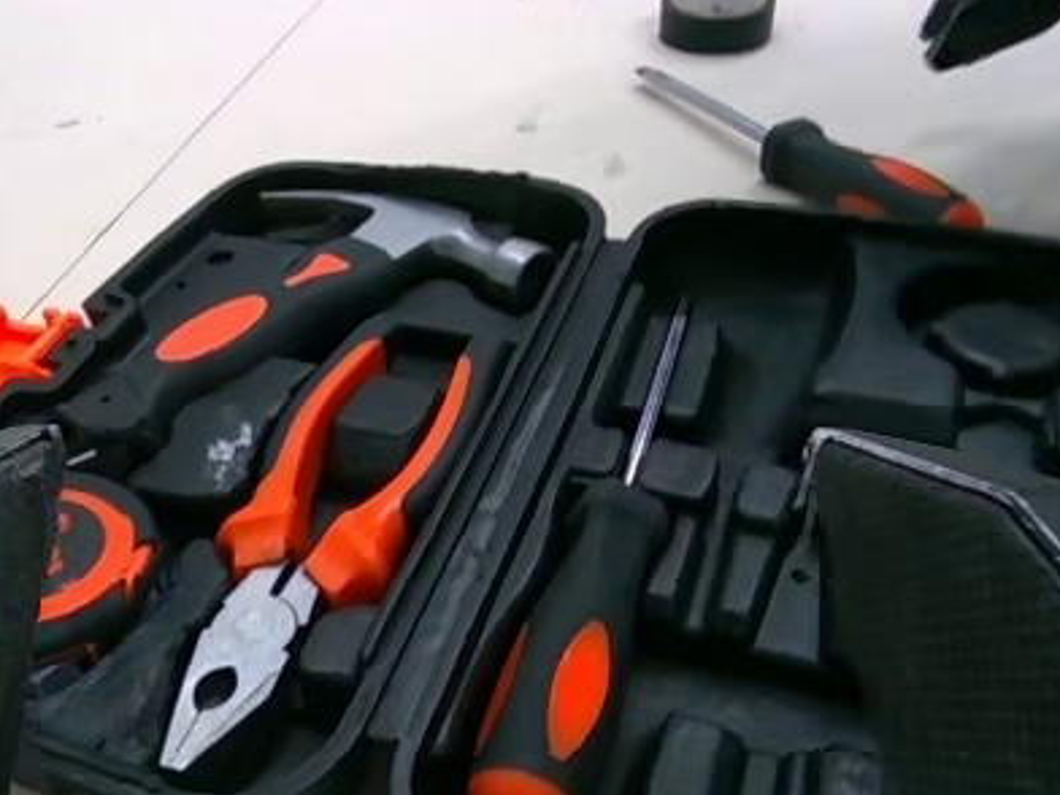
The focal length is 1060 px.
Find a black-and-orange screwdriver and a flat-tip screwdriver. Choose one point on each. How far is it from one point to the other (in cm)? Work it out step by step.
Black-and-orange screwdriver: at (552, 717), depth ~ 20.5 cm
Flat-tip screwdriver: at (839, 177), depth ~ 35.9 cm
Difference across the image ~ 20.1 cm
Depth difference = 35.9 - 20.5 = 15.4 cm
Straight-line distance = sqrt(difference across the image**2 + depth difference**2) = sqrt(20.1**2 + 15.4**2) = 25.3 cm
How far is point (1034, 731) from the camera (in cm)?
6.7
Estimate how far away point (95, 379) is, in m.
0.31
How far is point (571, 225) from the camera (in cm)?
34.2
